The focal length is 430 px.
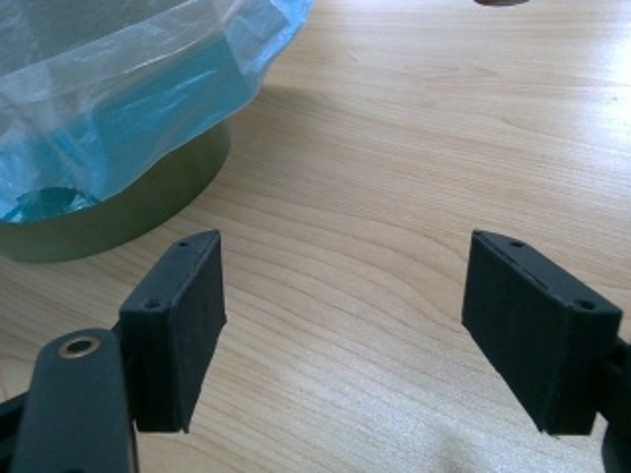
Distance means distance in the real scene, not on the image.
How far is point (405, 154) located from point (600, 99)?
4.35 inches

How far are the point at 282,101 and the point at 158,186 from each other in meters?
0.118

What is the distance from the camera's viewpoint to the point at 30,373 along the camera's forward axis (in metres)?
0.178

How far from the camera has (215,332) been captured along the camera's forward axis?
0.321 feet

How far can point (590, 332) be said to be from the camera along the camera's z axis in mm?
69

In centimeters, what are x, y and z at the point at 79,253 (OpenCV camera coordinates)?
(-12.2, 0.9, 21.8)

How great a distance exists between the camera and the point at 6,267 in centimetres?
22.8

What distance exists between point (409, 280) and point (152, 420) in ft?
0.411

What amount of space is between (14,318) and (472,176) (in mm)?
231

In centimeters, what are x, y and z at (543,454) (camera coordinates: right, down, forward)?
(6.8, 6.5, 12.9)

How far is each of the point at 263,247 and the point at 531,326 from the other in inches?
5.62

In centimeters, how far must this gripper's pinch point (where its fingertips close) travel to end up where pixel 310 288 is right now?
7.3

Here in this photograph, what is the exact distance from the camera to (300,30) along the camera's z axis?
373 millimetres

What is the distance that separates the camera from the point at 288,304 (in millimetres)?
180

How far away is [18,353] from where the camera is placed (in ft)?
0.610

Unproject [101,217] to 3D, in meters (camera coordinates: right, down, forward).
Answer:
(-0.105, -0.009, 0.207)

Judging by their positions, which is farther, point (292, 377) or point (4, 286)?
point (4, 286)

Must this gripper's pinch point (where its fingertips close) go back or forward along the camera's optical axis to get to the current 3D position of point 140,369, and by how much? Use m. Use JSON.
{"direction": "back", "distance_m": 0.042}

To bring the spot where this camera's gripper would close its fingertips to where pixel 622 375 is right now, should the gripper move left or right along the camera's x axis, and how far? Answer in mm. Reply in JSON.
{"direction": "right", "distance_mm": 41}

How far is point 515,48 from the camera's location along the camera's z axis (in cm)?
28.7

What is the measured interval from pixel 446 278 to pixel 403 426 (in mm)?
62

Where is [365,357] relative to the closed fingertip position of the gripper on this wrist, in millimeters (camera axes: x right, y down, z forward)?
(12, 38, 46)

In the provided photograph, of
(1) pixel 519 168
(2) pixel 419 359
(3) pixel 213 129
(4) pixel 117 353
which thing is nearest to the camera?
(4) pixel 117 353

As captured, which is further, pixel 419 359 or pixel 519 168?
pixel 519 168

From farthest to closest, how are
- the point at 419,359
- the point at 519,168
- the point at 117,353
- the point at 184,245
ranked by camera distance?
the point at 519,168
the point at 419,359
the point at 184,245
the point at 117,353

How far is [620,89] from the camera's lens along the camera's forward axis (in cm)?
23.7
